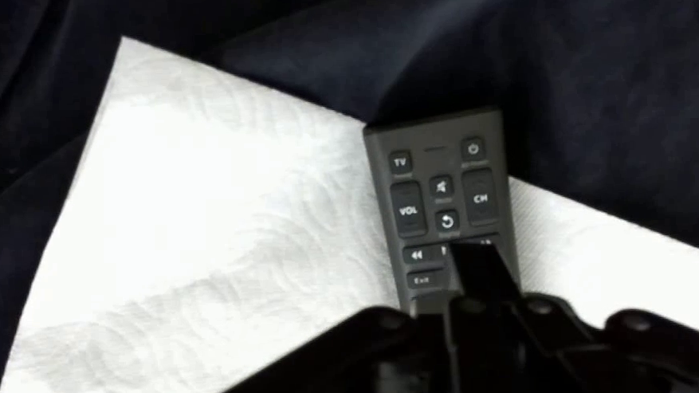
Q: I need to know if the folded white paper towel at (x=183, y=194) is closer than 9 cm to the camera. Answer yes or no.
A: No.
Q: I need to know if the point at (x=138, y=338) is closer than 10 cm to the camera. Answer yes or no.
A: No.
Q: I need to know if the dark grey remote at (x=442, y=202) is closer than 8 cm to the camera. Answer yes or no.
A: No.
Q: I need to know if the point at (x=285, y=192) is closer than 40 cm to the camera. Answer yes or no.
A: Yes.
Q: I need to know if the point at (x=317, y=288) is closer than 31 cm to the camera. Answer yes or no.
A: Yes.
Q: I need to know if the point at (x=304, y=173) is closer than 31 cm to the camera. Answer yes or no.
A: Yes.
